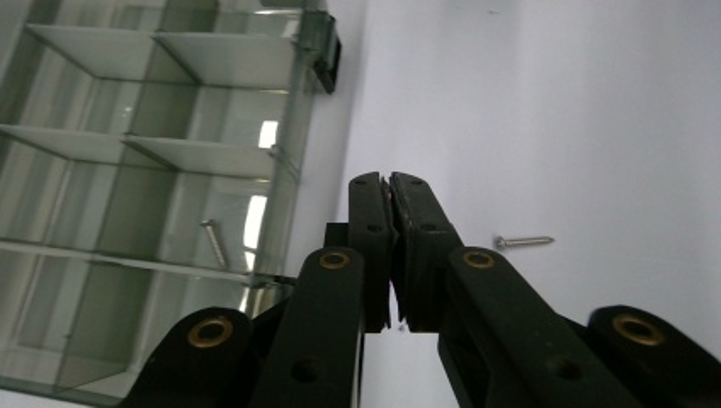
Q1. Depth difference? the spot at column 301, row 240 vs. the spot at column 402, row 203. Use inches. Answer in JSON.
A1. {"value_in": 3.2}

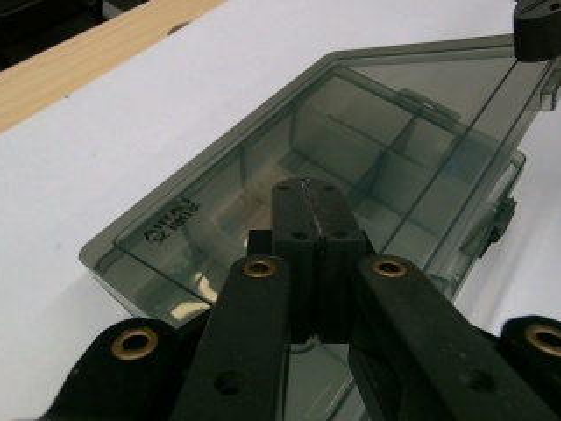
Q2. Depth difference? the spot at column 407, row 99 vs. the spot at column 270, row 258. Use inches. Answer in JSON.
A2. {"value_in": 6.4}

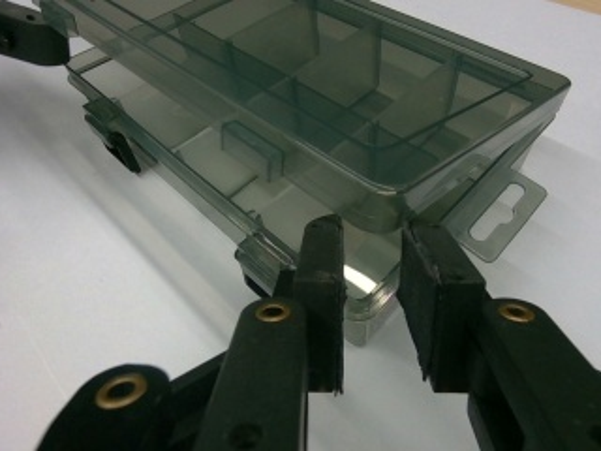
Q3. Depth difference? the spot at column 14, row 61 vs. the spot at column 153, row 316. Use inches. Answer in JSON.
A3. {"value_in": 5.2}

